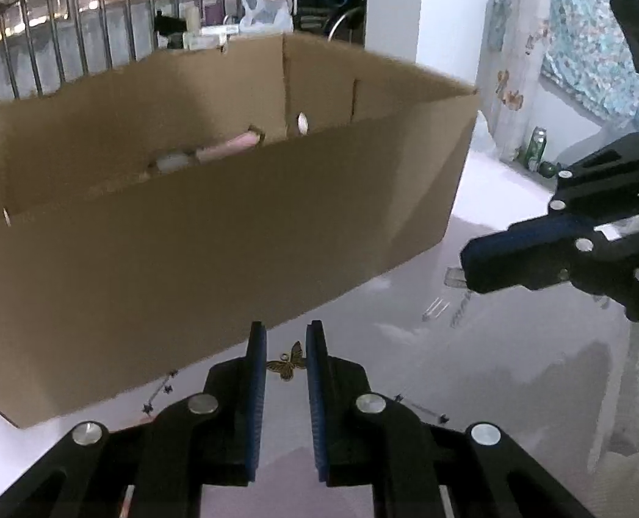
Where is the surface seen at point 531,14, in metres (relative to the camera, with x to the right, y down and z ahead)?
(0.851, -0.921, 1.051)

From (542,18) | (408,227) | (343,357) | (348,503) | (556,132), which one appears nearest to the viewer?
(348,503)

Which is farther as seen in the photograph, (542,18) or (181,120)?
(542,18)

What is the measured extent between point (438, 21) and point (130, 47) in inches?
67.21

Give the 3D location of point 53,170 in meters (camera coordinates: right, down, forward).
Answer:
(-0.229, -0.075, 0.259)

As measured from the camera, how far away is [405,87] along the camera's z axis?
9.24 inches

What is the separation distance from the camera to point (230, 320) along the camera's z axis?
0.178 meters

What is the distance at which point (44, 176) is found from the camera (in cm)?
25.6

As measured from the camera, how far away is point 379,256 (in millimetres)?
224

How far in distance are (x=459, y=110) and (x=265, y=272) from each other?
13.3 cm

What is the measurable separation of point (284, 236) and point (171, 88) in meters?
0.217

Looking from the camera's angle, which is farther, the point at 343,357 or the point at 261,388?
the point at 343,357

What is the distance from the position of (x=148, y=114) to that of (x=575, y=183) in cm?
32.0

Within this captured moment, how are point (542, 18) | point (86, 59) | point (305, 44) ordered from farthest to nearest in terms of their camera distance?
point (86, 59) > point (542, 18) > point (305, 44)

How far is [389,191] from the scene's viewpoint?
0.613 feet

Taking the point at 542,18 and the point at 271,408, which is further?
the point at 542,18

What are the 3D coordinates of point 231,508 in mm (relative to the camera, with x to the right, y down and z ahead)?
(-34, 106, 130)

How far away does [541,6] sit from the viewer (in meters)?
1.017

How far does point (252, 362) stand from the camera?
0.321 feet

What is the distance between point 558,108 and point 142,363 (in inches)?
69.03

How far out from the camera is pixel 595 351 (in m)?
0.192

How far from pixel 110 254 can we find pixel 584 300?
11.43 inches

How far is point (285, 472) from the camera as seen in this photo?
0.145 metres
